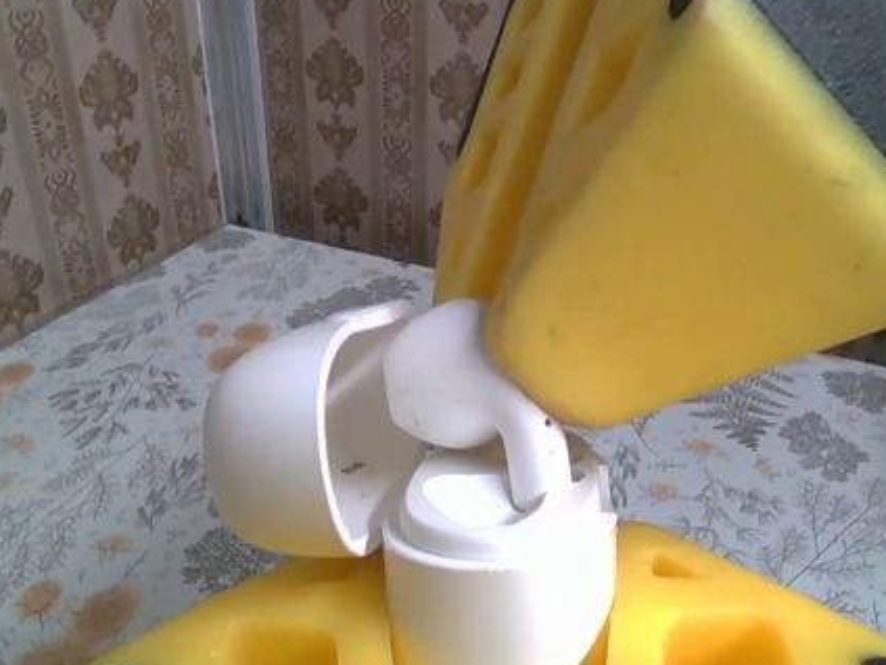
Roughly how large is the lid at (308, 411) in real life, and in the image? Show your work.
Actual size ≈ 2.0 cm
Endpoints: (300, 328), (324, 555)
Size in the image = √((324 - 300)² + (555 - 328)²) = 228 px
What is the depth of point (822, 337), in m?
0.07
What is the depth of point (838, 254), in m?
0.06
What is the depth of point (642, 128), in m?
0.06
